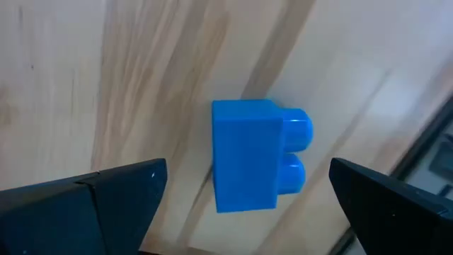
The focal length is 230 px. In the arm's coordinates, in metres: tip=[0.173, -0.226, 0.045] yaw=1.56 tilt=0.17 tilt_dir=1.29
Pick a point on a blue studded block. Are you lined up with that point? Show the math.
Blue studded block: at (247, 153)
Where the gripper would land: (241, 151)
Gap right in the image ~ 0.003 m
Gap up in the image ~ -0.002 m
Image right, in the arm's axes = (cos(yaw), sin(yaw)) = (cos(1.56), sin(1.56)) = (0.011, 1.000)
Image up, in the arm's axes = (-sin(yaw), cos(yaw)) = (-1.000, 0.011)
Move = gap right * image right + gap up * image up = 0.003 * (0.011, 1.000) + (-0.002) * (-1.000, 0.011) = (0.002, 0.003) m
New position = tip + move = (0.173, -0.226) + (0.002, 0.003) = (0.175, -0.223) m
Length of the move = sqrt(0.002**2 + 0.003**2) = 0.004 m
Lined up (within 0.02 m)? 0.004 < 0.02, so yes
